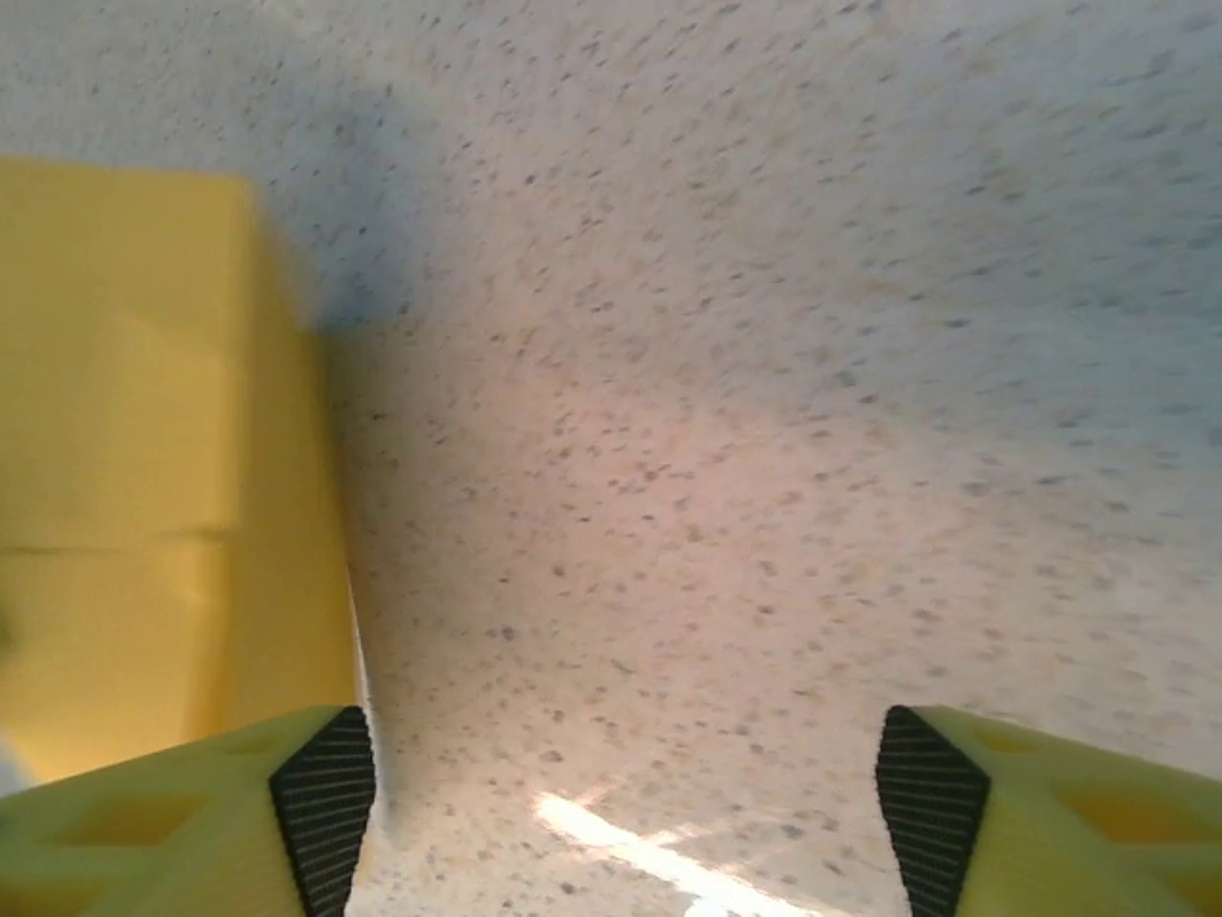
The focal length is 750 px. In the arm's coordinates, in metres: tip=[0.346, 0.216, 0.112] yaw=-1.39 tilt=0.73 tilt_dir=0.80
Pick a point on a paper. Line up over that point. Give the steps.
Paper: pixel (134, 440)
Going straight down, the gripper lands at: (820, 648)
Error right in the image: about -0.138 m
Error up in the image: about 0.052 m
Image right, in the arm's axes = (cos(yaw), sin(yaw)) = (cos(-1.39), sin(-1.39)) = (0.180, -0.984)
Image up, in the arm's axes = (-sin(yaw), cos(yaw)) = (0.984, 0.180)
Move = error right * image right + error up * image up = -0.138 * (0.180, -0.984) + 0.052 * (0.984, 0.180) = (0.026, 0.145) m
Goal = tip + move = (0.346, 0.216) + (0.026, 0.145) = (0.372, 0.361) m
Length of the move = sqrt(0.026^2 + 0.145^2) = 0.147 m
Lined up already (within 0.02 m)? 0.147 >= 0.02, so no
